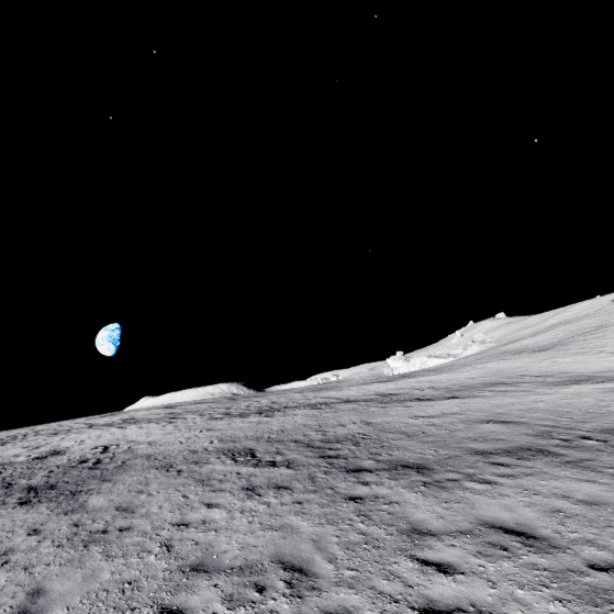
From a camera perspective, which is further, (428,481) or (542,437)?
(542,437)

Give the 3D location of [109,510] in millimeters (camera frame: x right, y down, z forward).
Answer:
(-5326, 5531, 9287)

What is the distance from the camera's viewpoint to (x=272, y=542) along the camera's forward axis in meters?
6.71

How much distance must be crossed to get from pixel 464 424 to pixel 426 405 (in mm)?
5940

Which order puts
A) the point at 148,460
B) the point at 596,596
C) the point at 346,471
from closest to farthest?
the point at 596,596 < the point at 346,471 < the point at 148,460

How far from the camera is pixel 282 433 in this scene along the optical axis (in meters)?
17.8

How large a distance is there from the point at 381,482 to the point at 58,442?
27.0 m

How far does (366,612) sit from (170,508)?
6.33 m

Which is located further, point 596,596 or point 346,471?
point 346,471

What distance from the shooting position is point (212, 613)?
4.83m

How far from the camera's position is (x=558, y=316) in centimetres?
7860

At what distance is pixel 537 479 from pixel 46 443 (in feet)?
105

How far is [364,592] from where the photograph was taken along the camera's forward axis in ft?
16.4

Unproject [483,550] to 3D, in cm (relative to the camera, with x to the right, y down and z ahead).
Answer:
(304, 422, 580)

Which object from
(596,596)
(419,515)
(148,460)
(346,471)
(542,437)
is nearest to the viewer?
(596,596)

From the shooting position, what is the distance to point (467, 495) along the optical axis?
26.5 ft

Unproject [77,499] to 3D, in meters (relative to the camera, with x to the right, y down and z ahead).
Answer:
(-7.02, 5.94, 10.57)

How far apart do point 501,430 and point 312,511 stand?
973 centimetres

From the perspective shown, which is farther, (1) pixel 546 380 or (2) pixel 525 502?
(1) pixel 546 380

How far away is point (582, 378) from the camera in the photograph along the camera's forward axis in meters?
23.8

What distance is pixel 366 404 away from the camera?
24.8m

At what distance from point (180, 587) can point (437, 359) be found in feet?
260

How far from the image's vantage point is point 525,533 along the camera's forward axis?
6249 mm
